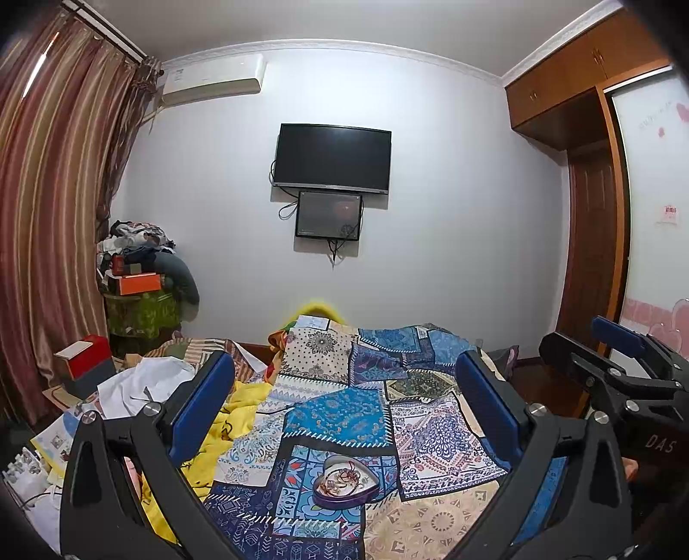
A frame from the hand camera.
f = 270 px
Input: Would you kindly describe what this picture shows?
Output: A bedroom seen from between a gripper's dark jaws, with a patchwork-patterned cover holding a small heart-shaped container, piles of belongings to the left, striped curtains, wooden cabinets and two dark screens on a white wall.
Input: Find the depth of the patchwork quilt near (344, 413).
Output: ~52.7 cm.
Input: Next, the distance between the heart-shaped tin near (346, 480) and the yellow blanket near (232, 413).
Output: ~35.0 cm.
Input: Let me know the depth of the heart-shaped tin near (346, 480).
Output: ~31.7 cm.
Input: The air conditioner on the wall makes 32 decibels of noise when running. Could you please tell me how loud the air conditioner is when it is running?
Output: 32 decibels
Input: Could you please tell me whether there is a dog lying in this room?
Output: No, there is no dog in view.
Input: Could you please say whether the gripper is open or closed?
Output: It is open.
